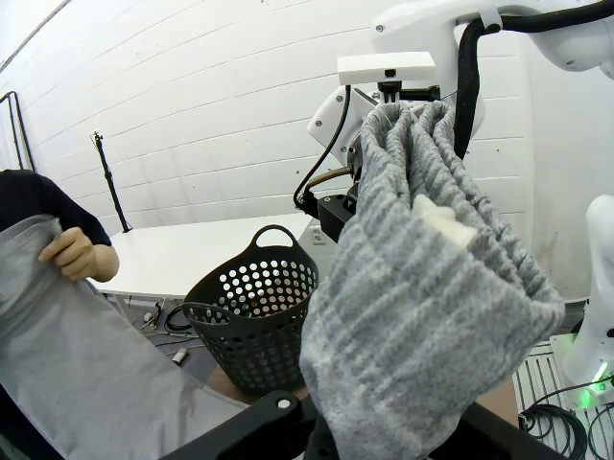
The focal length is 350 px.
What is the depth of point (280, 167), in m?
1.873
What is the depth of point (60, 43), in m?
1.871
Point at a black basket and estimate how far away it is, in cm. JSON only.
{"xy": [250, 320], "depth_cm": 47.8}
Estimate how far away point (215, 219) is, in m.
2.120
